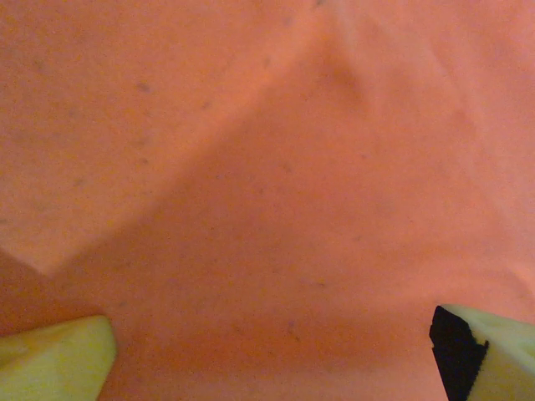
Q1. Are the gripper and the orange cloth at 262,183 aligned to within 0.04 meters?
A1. Yes.

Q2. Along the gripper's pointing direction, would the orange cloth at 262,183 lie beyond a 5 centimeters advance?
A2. No.

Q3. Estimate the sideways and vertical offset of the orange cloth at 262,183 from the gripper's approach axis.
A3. 0.002 meters to the left; 0.028 meters up.

